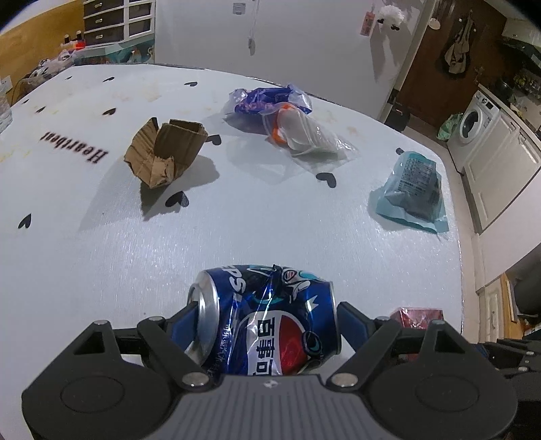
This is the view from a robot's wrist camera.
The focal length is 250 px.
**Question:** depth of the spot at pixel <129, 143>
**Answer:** Its depth is about 28.7 centimetres.

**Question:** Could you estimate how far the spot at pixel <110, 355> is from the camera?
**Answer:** 6.6 centimetres or so.

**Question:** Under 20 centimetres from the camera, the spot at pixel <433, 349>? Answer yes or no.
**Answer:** Yes

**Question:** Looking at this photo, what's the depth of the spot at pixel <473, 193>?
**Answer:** Somewhere near 151.0 centimetres.

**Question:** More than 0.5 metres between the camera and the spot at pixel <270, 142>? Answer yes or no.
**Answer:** No

